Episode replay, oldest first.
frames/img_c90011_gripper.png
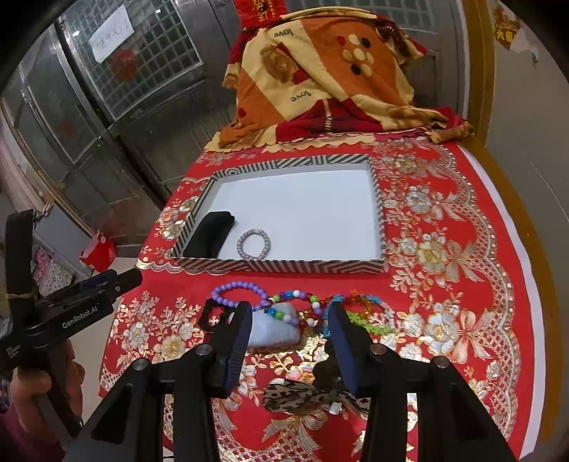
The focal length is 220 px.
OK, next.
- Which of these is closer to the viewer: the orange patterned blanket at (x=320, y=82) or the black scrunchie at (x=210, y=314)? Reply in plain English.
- In this photo, of the orange patterned blanket at (x=320, y=82) and the black scrunchie at (x=210, y=314), the one closer to the camera is the black scrunchie.
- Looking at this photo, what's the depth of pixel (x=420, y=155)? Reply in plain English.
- Seen from the camera, pixel (x=420, y=155) lies at a depth of 37.7 cm.
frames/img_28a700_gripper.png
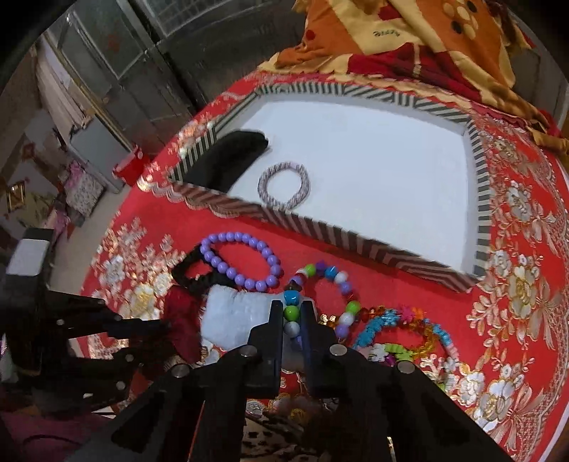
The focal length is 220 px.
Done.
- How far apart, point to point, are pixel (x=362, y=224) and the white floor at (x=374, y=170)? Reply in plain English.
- The Euclidean distance from pixel (x=362, y=224) to the white floor at (x=374, y=170) measures 6.6 cm.
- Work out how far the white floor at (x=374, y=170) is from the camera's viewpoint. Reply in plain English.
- The white floor at (x=374, y=170) is at a depth of 19.9 cm.
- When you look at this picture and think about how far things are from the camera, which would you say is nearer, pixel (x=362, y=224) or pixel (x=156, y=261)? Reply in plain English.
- Between pixel (x=156, y=261) and pixel (x=362, y=224), the nearer to the camera turns out to be pixel (x=362, y=224).
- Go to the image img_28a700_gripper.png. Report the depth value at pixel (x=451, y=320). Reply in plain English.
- From the lens, pixel (x=451, y=320) is about 12.8 cm away.
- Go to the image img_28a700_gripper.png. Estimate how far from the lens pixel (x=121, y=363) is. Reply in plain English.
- The depth of pixel (x=121, y=363) is 11.8 cm.
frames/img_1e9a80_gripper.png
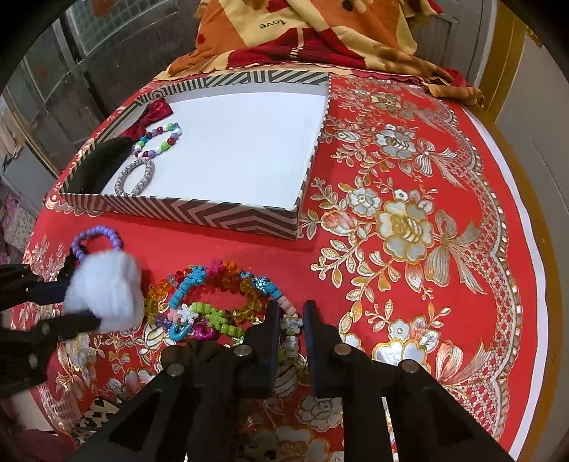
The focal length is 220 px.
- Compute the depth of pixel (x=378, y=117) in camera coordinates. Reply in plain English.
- Relative to the camera, pixel (x=378, y=117) sits at a depth of 21.2 cm.
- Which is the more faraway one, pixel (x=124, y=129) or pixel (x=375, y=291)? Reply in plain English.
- Of pixel (x=124, y=129) and pixel (x=375, y=291), the more remote from the camera is pixel (x=124, y=129).
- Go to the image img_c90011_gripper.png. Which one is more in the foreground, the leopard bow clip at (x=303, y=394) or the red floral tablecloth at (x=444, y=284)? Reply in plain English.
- Depth-wise, of the leopard bow clip at (x=303, y=394) and the red floral tablecloth at (x=444, y=284), the nearer is the leopard bow clip.
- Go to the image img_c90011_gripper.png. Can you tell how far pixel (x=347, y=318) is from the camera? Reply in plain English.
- From the lens, pixel (x=347, y=318) is about 10.2 cm away.
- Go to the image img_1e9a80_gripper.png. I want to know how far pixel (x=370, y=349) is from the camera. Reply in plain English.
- Pixel (x=370, y=349) lies at roughly 11.5 cm from the camera.
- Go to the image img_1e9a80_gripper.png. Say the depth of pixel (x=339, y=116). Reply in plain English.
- The distance from the camera to pixel (x=339, y=116) is 21.3 cm.
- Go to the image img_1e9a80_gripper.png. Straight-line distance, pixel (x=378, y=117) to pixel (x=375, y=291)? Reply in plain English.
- distance from pixel (x=378, y=117) to pixel (x=375, y=291) is roughly 21.2 cm
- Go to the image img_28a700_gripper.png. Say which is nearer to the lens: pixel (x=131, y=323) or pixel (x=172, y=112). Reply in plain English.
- Comparing pixel (x=131, y=323) and pixel (x=172, y=112), the smaller distance from the camera belongs to pixel (x=131, y=323).
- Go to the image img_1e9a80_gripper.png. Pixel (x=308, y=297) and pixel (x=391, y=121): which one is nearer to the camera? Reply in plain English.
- For pixel (x=308, y=297) versus pixel (x=391, y=121), closer to the camera is pixel (x=308, y=297).
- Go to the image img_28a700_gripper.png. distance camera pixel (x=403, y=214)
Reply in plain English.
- Pixel (x=403, y=214) is at a depth of 17.2 cm.
